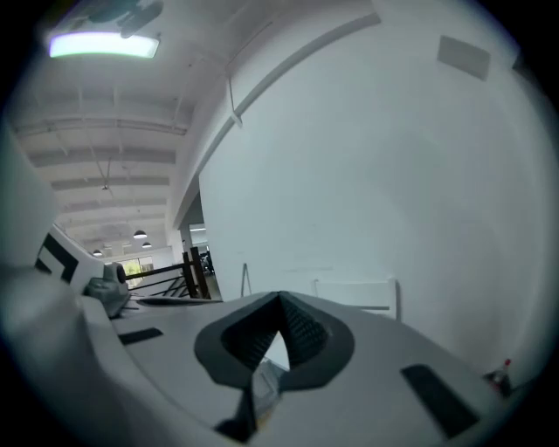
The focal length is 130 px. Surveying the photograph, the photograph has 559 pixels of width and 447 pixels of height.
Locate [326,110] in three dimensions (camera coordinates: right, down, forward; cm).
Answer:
(20.9, -52.4, 47.9)

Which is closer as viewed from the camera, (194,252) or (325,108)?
(325,108)

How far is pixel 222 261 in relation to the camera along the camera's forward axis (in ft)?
4.033

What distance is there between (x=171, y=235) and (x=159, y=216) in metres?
1.164

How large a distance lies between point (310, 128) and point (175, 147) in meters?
3.472

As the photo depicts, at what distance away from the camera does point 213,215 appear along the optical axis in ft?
4.166

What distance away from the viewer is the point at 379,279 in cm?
40.1

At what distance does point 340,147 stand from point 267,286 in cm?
87.8

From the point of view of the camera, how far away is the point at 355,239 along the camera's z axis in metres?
0.472

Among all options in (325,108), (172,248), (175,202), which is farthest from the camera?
(172,248)

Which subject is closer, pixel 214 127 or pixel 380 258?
pixel 380 258

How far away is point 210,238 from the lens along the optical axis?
137.3cm

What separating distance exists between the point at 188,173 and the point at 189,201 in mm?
649

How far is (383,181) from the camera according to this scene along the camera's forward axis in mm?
387

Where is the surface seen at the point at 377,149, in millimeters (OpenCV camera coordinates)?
(357, -274, 384)

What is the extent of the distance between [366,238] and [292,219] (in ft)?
1.142

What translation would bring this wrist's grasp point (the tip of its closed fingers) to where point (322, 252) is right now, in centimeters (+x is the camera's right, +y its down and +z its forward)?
(19.3, 7.6, 45.8)

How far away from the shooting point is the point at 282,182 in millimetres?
673

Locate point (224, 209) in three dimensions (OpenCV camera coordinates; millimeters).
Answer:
(-501, -123, 1107)

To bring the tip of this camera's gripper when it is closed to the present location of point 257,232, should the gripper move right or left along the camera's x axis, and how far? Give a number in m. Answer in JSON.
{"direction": "left", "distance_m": 0.145}

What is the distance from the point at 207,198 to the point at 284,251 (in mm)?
1146

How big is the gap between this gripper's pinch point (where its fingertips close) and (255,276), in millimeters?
871

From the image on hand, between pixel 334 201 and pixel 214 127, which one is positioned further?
pixel 214 127

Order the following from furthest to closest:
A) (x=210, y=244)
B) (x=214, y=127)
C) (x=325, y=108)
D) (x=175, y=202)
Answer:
(x=175, y=202)
(x=210, y=244)
(x=214, y=127)
(x=325, y=108)

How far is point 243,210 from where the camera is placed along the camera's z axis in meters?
0.916

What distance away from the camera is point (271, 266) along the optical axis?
30.80 inches

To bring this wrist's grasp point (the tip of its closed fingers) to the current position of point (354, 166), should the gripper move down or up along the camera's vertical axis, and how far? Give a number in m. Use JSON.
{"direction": "up", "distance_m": 0.276}
